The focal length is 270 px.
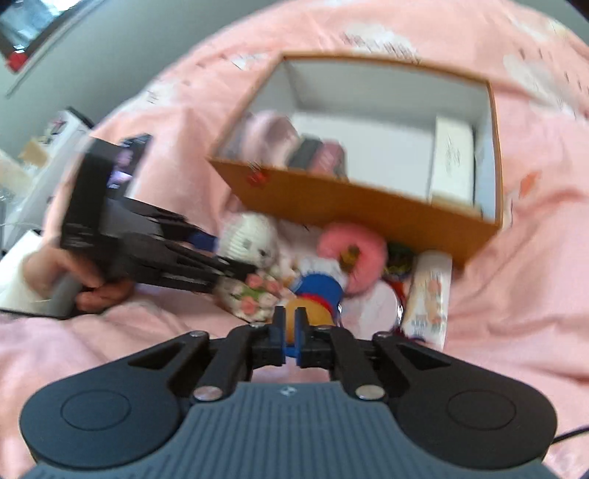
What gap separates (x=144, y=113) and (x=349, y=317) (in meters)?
0.426

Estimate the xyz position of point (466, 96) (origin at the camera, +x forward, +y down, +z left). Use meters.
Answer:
(0.265, -0.198, -0.230)

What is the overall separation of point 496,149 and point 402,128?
183 mm

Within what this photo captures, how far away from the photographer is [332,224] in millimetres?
298

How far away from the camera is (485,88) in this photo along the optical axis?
0.235 meters

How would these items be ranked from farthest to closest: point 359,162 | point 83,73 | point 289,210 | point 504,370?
point 83,73 → point 359,162 → point 289,210 → point 504,370

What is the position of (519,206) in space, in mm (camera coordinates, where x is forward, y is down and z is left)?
(245, -51, -279)

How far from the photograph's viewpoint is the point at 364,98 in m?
0.360

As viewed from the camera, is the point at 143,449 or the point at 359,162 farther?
the point at 359,162

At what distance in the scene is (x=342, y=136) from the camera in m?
0.382

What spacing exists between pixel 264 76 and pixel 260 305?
0.960ft

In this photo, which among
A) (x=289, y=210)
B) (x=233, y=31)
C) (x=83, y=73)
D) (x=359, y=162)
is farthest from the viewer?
(x=83, y=73)

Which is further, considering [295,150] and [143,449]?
[295,150]

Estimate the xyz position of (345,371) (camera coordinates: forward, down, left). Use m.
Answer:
(0.064, 0.031, -0.014)

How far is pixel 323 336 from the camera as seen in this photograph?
3.84 inches

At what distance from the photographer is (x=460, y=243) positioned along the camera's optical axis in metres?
0.224

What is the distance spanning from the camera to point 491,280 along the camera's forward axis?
0.732 feet

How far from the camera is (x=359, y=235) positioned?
27.2cm

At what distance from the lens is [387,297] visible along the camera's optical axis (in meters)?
0.278

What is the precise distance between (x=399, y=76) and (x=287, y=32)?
346 mm

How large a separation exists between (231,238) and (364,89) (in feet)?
0.934

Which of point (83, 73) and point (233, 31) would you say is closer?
point (233, 31)

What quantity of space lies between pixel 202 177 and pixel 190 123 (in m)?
0.083
